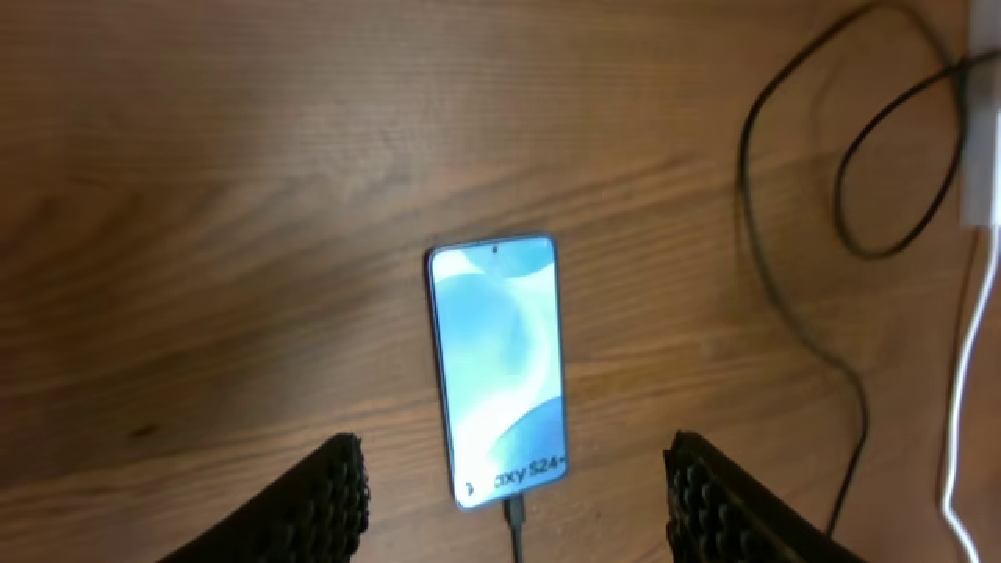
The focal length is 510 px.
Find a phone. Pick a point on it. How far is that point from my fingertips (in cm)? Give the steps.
Where the fingertips would meet: at (496, 462), depth ≈ 9.5 cm
Phone: at (491, 276), depth ≈ 27.8 cm
Forward = object depth − fingertip depth = 27.8 − 9.5 = 18.3 cm
Right of the fingertips ≈ -0.5 cm
Down from the fingertips ≈ -3.7 cm
Straight-line distance = √(forward² + right² + down²) = √(18.3² + (-0.5)² + (-3.7)²) = 18.7 cm
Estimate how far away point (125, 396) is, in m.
0.23
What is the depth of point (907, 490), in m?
0.50
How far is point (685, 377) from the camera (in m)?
0.36
